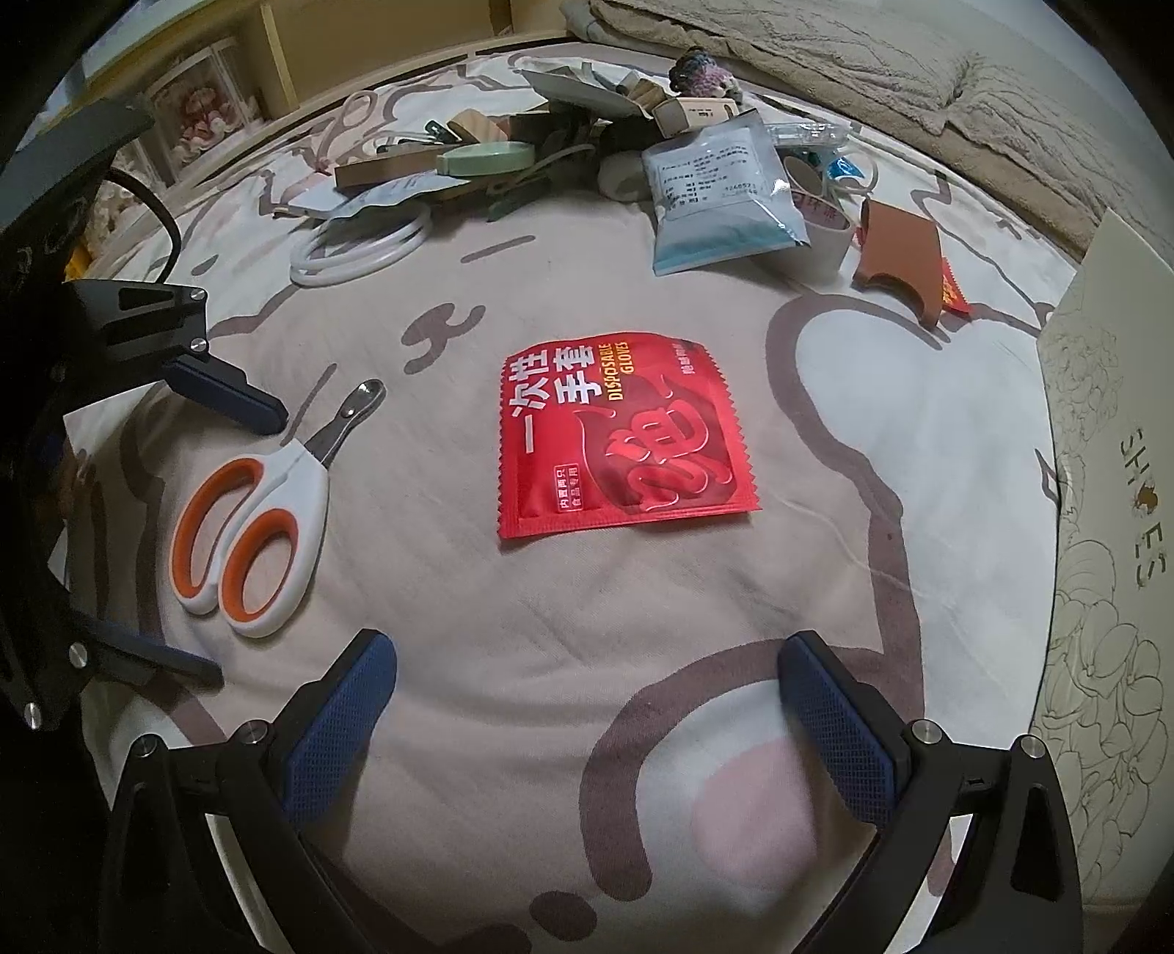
Find the true width of the packet @ 621,428. A rough figure will do. Use a full sentence.

To grasp the packet @ 621,428, the gripper must open about 7 centimetres.

How far from the camera would you say the packet @ 621,428 is? A rough figure will do. Use a full sentence.

The distance between the lens and the packet @ 621,428 is 13 centimetres.

